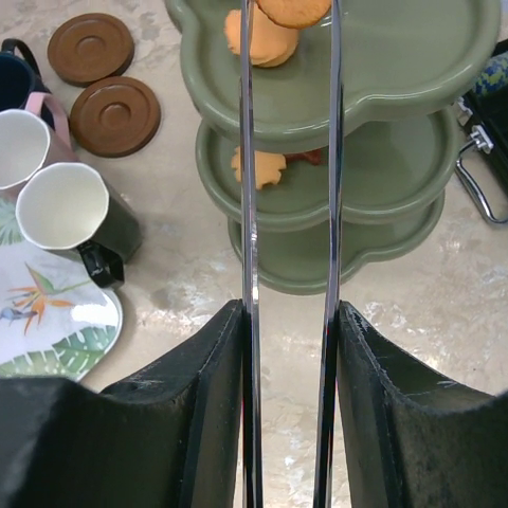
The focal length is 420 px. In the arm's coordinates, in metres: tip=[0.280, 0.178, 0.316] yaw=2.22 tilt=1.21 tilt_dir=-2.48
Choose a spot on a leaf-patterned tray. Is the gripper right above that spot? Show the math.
Leaf-patterned tray: pixel (29, 314)
Where the gripper would land: (307, 370)
Offset right in the image: about -0.300 m
Offset up in the image: about 0.056 m
Image right, in the arm's axes = (cos(yaw), sin(yaw)) = (cos(2.22), sin(2.22)) = (-0.605, 0.797)
Image up, in the arm's axes = (-sin(yaw), cos(yaw)) = (-0.797, -0.605)
Move = offset right * image right + offset up * image up = -0.300 * (-0.605, 0.797) + 0.056 * (-0.797, -0.605) = (0.137, -0.273) m
Target = tip + move = (0.280, 0.178) + (0.137, -0.273) = (0.417, -0.095) m
Length of the move = sqrt(0.137^2 + (-0.273)^2) = 0.305 m
Lined up (within 0.02 m)? 0.305 >= 0.02, so no
